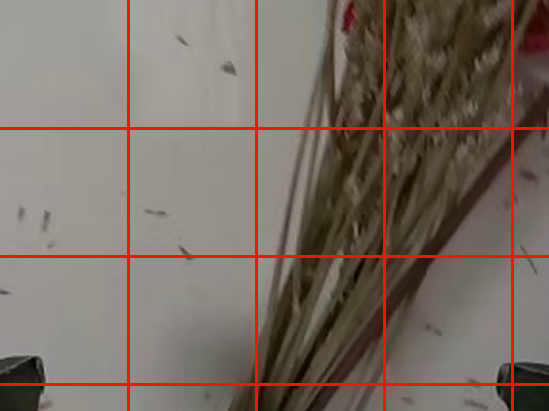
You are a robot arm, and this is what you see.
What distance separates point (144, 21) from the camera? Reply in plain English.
17cm.
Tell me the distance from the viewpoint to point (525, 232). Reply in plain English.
About 15cm from the camera.
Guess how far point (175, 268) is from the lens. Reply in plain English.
15cm, roughly.
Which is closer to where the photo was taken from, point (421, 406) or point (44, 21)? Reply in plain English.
Point (421, 406) is closer to the camera.
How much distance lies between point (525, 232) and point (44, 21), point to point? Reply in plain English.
approx 11cm
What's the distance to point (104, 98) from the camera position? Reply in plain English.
Close to 16cm.
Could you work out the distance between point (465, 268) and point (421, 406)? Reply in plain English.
Around 3cm, point to point.
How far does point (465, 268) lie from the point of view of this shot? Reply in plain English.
The camera is 15cm from point (465, 268).
